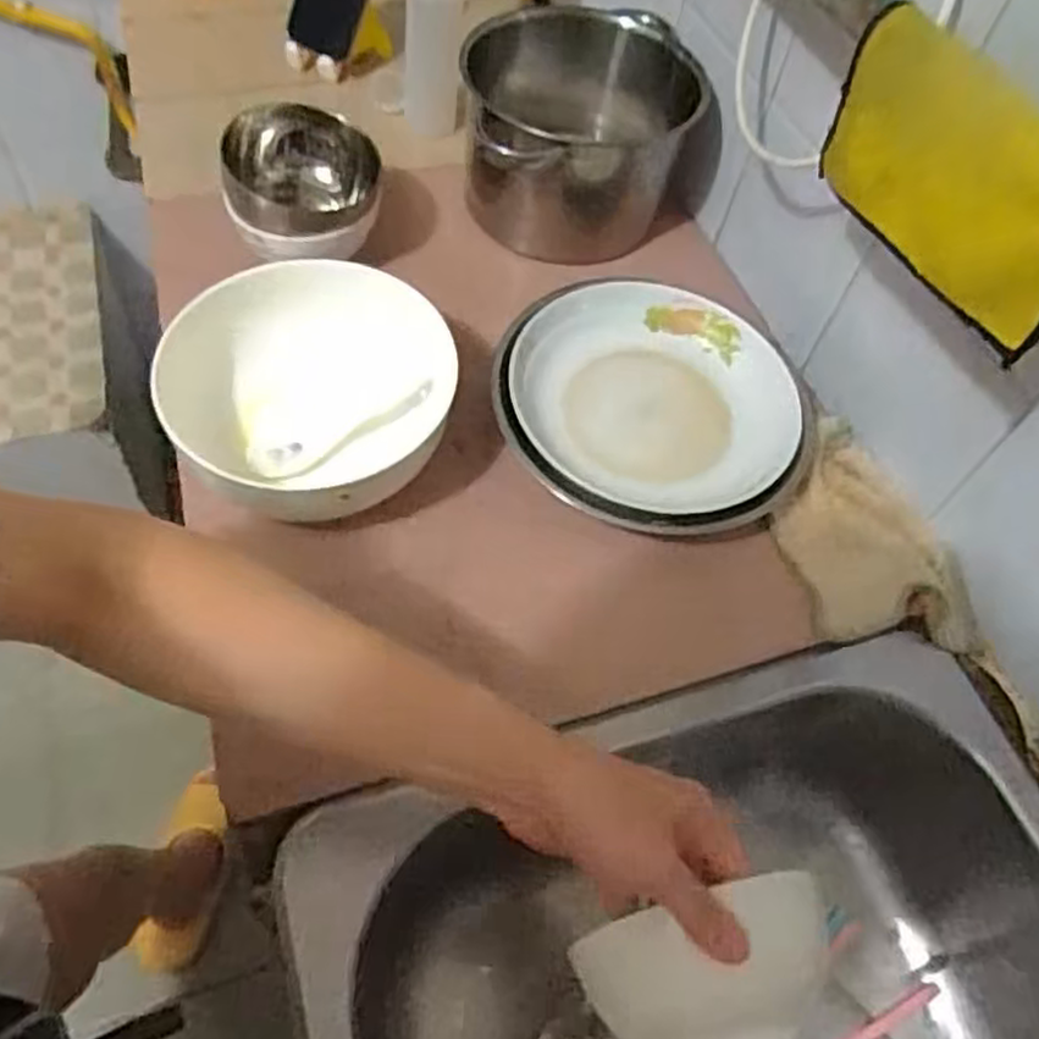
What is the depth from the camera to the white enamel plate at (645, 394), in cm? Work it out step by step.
Edge pixels: (495, 407), (809, 407)
Real size parallel to the image plane ≈ 22.4 cm
Size in the image = 809 - 495 = 314 px
Focal length ≈ 870 px
Distance from the camera = focal length · real size / size in the image = 870 · 22.4 / 314 = 62.1 cm
